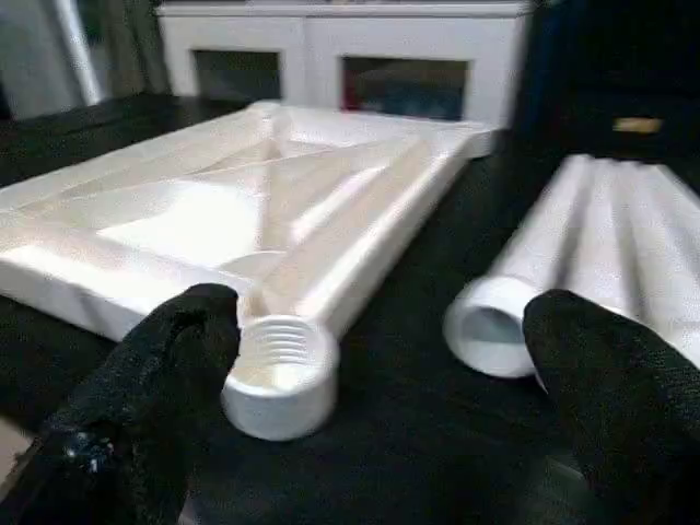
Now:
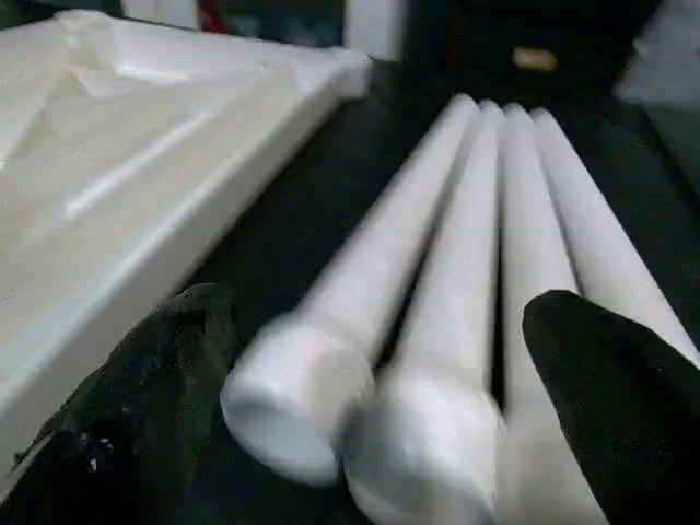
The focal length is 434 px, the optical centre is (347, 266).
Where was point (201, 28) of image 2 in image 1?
[345, 108]
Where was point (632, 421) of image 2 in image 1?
on the gripper
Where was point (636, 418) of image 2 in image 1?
on the gripper
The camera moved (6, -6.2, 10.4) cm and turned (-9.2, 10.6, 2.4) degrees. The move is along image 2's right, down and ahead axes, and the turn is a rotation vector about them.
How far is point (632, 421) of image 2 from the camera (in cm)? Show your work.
In image 1: it moves with the camera, so can't triangulate
Estimated depth ≈ 6.5 cm
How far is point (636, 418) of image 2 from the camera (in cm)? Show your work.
In image 1: it moves with the camera, so can't triangulate
Estimated depth ≈ 6.5 cm
